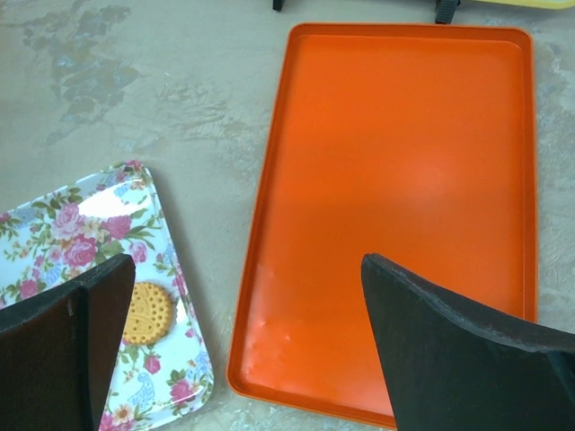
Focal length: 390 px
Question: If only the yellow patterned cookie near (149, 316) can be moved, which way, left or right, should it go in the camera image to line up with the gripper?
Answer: right

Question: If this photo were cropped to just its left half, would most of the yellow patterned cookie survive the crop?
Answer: yes

